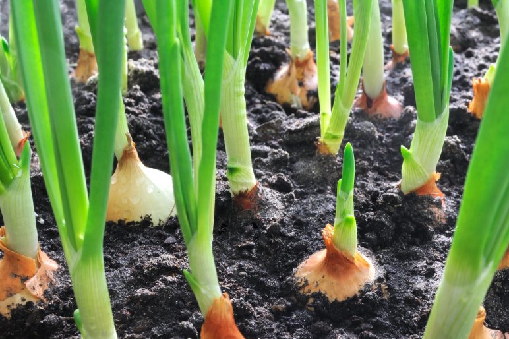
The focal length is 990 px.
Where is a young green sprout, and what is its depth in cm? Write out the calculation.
Pixel: (339, 250)
Opposite edges: (331, 301), (351, 144)
Size in pixels = √((351 - 331)² + (301 - 144)²) = 158 px
Physical size ≈ 8.3 cm
Depth = focal length · physical size / size in pixels = 990 · 8.3 / 158 = 52.0 cm
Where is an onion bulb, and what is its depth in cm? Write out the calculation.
Pixel: (139, 191)
Opposite edges: (119, 160), (160, 223)
Size in pixels = √((160 - 119)² + (223 - 160)²) = 75 px
Physical size ≈ 4.4 cm
Depth = focal length · physical size / size in pixels = 990 · 4.4 / 75 = 58.1 cm
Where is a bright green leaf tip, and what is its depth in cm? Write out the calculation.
Pixel: (347, 169)
Opposite edges: (346, 192), (349, 143)
Size in pixels = √((349 - 346)² + (192 - 143)²) = 49 px
Physical size ≈ 2.5 cm
Depth = focal length · physical size / size in pixels = 990 · 2.5 / 49 = 50.5 cm
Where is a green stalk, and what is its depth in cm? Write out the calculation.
Pixel: (236, 126)
Opposite edges: (229, 55), (240, 192)
Size in pixels = √((240 - 229)² + (192 - 55)²) = 137 px
Physical size ≈ 7.8 cm
Depth = focal length · physical size / size in pixels = 990 · 7.8 / 137 = 56.4 cm
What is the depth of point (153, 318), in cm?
50.0
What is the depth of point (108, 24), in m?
0.392
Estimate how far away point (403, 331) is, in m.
0.500
